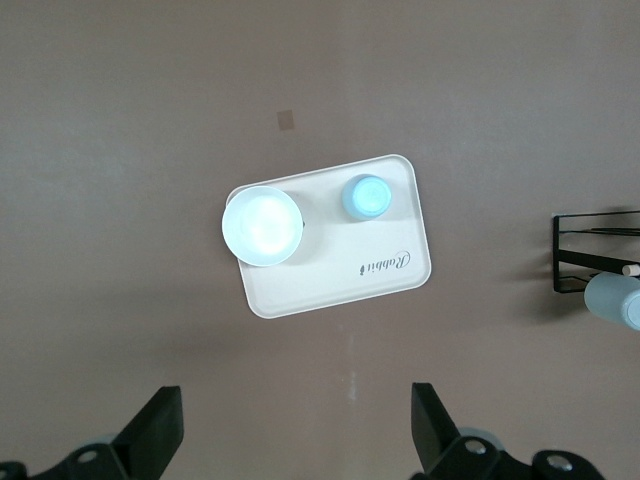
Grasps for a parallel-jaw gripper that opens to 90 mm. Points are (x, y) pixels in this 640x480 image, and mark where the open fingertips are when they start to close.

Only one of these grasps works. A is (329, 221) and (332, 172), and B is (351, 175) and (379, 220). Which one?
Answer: B

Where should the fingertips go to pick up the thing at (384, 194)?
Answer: [[362, 171], [369, 224]]

